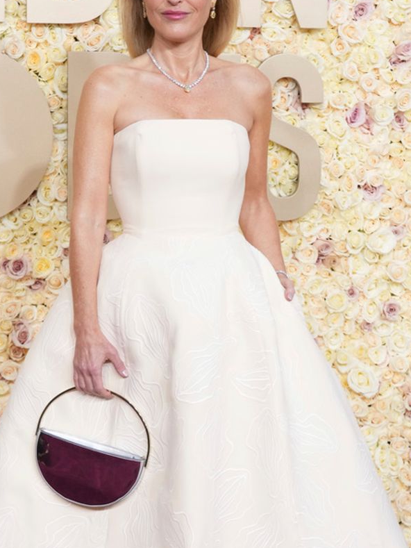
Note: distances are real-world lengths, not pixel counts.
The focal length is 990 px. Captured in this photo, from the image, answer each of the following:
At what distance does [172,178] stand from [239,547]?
0.86m

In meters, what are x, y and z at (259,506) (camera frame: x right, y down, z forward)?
(0.12, 0.52, 2.19)

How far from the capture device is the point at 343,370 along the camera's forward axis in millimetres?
3317

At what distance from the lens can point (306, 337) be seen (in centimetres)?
240

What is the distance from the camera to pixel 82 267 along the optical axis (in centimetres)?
230

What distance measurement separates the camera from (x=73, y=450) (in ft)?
7.31

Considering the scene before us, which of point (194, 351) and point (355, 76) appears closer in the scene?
point (194, 351)

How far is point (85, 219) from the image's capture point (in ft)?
7.60

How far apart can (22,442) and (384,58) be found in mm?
1784

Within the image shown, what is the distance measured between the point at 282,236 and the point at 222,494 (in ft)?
4.24

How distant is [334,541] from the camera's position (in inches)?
87.2

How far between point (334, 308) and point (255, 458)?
3.83 feet

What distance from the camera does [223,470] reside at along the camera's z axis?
2.18m

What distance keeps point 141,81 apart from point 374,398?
148 centimetres

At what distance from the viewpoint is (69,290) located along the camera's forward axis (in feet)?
7.95

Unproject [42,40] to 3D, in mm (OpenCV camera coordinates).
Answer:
(-507, -726, 3127)

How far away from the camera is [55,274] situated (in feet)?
10.5

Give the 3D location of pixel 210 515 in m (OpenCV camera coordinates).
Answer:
(0.01, 0.53, 2.15)

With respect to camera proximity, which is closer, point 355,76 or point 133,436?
point 133,436

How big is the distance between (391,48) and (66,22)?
1.05 metres

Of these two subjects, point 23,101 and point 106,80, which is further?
point 23,101
